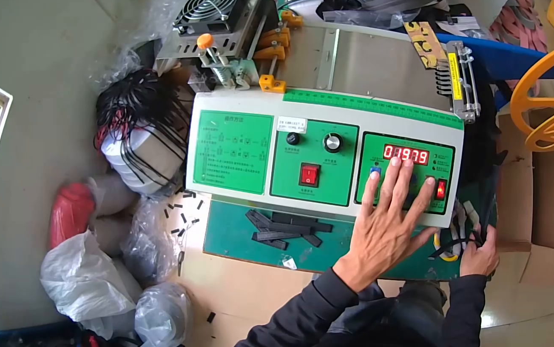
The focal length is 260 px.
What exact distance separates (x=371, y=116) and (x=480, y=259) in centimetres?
32.4

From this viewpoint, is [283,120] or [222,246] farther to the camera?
[222,246]

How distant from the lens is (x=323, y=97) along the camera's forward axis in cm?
34.0

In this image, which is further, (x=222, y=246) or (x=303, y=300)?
(x=222, y=246)

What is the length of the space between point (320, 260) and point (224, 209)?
0.21 metres

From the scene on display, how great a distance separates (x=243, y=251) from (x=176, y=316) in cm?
75.2

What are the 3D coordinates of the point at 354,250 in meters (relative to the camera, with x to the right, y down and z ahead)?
(0.104, 0.103, 0.331)

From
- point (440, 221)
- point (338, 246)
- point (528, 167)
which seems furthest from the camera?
point (528, 167)

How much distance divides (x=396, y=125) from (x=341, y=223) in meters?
0.21

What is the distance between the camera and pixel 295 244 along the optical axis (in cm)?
46.5

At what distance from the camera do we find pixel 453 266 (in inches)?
15.36

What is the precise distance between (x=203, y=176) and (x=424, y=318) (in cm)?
55.8

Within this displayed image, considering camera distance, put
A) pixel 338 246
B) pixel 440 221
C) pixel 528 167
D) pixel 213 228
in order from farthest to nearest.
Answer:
pixel 528 167 > pixel 213 228 > pixel 338 246 > pixel 440 221

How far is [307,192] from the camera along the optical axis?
35.2cm

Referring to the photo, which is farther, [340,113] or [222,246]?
[222,246]

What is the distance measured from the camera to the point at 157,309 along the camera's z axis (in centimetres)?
91.1

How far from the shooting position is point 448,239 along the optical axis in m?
0.41

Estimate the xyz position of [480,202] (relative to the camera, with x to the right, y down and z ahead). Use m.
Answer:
(0.379, 0.052, 0.379)

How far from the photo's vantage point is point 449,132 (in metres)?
0.30

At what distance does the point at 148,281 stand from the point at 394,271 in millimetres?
1169

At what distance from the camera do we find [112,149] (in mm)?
966

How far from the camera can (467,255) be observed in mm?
364

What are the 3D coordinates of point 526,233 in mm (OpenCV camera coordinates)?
(761, 180, 511)
